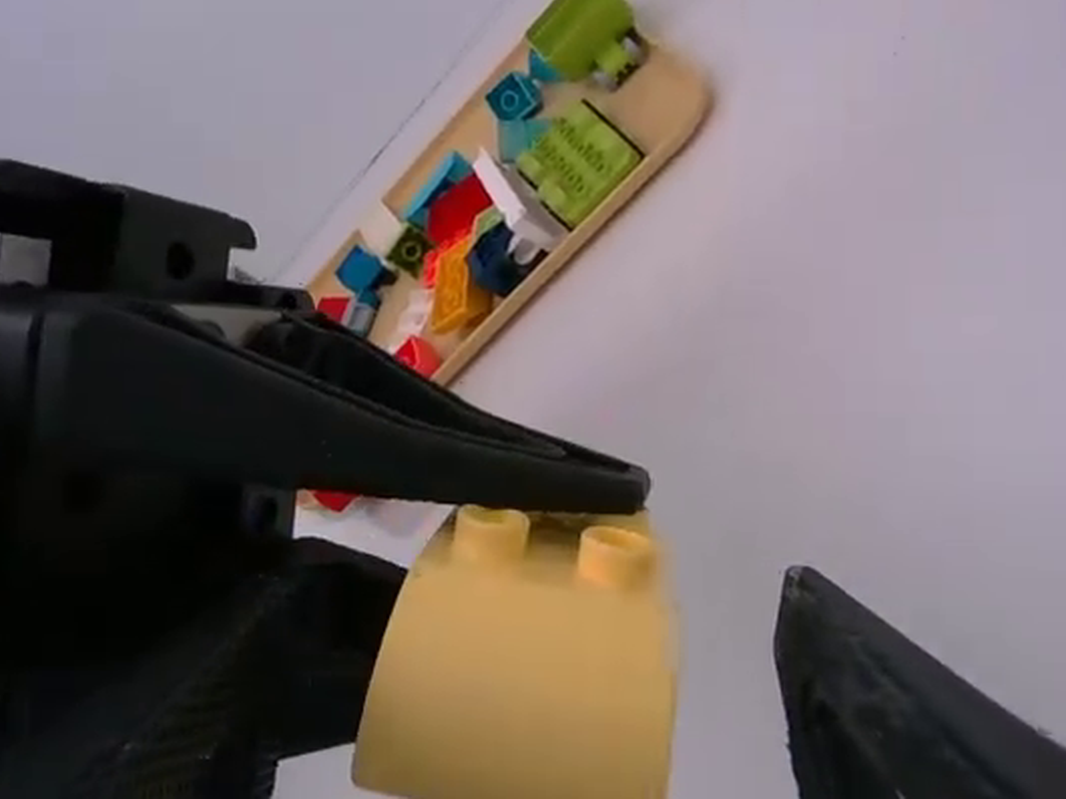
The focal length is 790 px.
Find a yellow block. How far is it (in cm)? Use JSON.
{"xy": [520, 701], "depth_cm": 7.9}
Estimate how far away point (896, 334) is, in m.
0.287
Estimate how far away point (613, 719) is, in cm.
7.8
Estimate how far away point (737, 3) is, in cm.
47.2
